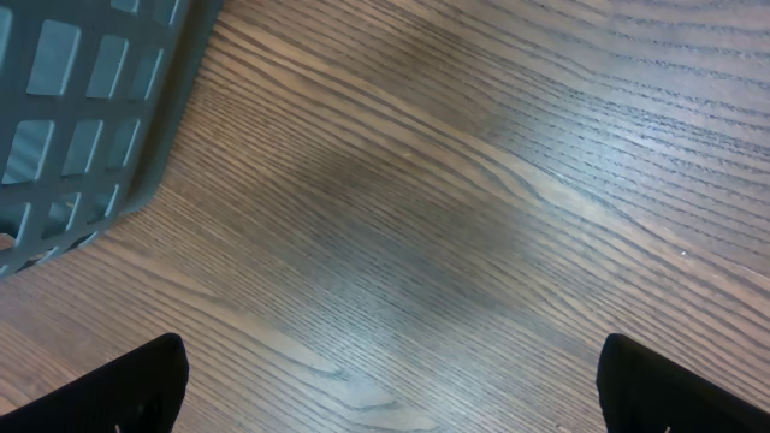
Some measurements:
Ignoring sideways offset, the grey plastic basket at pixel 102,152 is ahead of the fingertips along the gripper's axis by 102 mm.
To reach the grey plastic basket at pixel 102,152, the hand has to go left.
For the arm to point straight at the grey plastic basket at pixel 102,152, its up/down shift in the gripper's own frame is 21 mm up.
